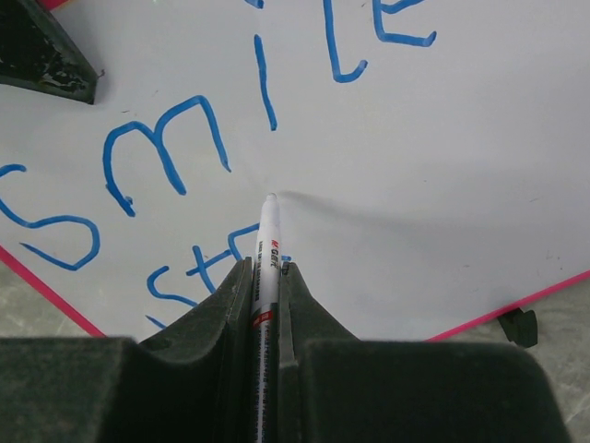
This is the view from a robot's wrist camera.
Q1. Which one is closer up, the point at <445, 302> or the marker located at <265, 240>?
A. the marker located at <265, 240>
B. the point at <445, 302>
A1. A. the marker located at <265, 240>

Q2. does the camera sit more than 12 cm from the point at <556, 213>
A. Yes
B. No
A2. A. Yes

Q3. What's the z-distance of the point at <487, 55> from the camera?
A. 33 cm
B. 18 cm
C. 10 cm
A3. B. 18 cm

Q4. what is distance of the point at <340, 77> to the camera
A. 6 cm
B. 17 cm
C. 10 cm
A4. B. 17 cm

Q5. Which is the far one, the point at <172, 146> or the point at <401, 248>?
A. the point at <401, 248>
B. the point at <172, 146>
A5. A. the point at <401, 248>

